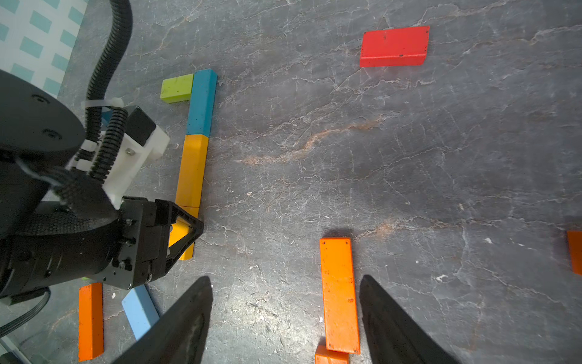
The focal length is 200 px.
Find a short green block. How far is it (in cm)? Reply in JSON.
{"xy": [176, 88], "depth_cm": 30.2}
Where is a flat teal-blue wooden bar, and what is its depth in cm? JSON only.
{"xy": [201, 102], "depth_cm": 28.1}
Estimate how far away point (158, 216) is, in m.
0.195
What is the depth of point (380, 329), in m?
0.078
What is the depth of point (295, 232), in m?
0.223
